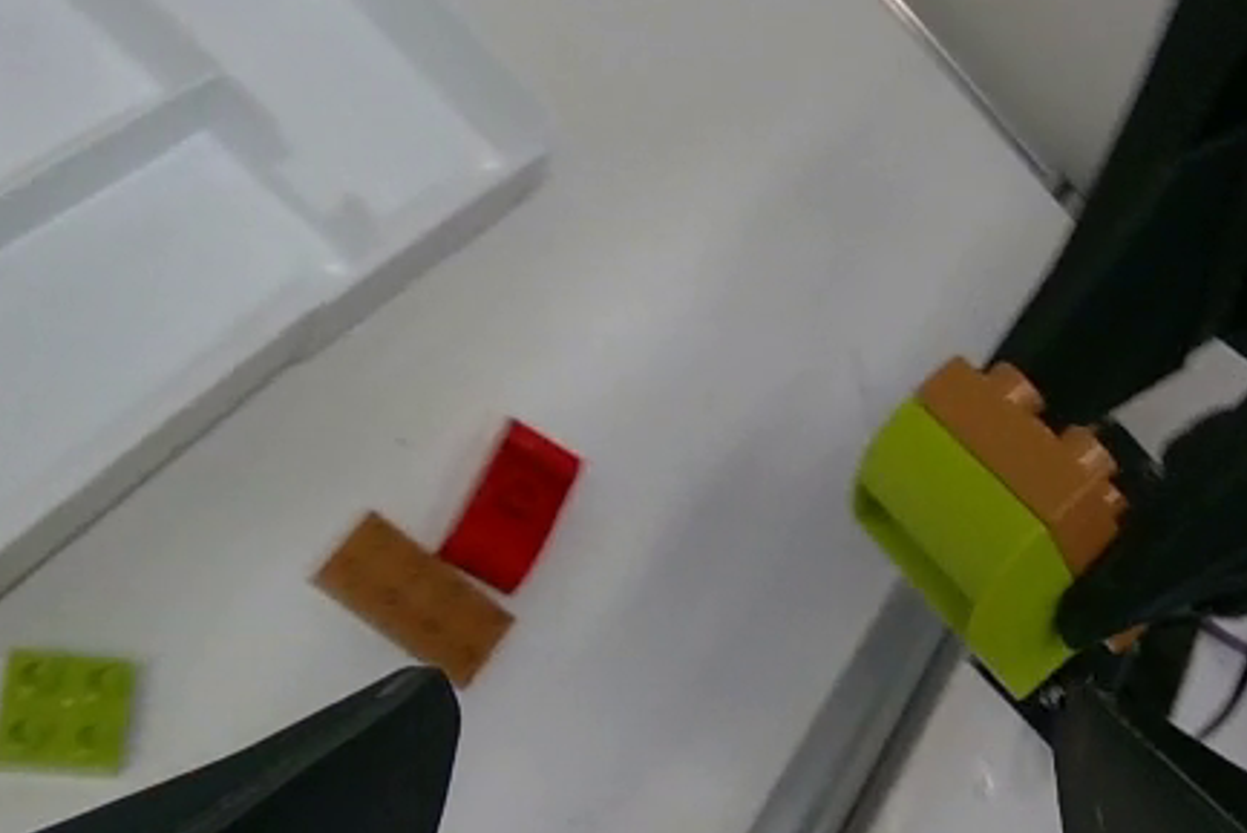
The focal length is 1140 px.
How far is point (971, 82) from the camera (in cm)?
69.4
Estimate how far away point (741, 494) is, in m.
0.489
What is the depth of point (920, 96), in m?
0.647
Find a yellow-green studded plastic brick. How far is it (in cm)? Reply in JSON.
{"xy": [937, 508], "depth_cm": 16.7}
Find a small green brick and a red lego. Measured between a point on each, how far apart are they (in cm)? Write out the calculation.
Small green brick: at (67, 707), depth: about 31.2 cm
Red lego: at (493, 543), depth: about 40.0 cm
Gap across the image: about 10.8 cm
Depth gap = 40.0 - 31.2 = 8.8 cm
Distance = sqrt(gap across the image^2 + depth gap^2) = sqrt(10.8^2 + 8.8^2) = 13.9 cm
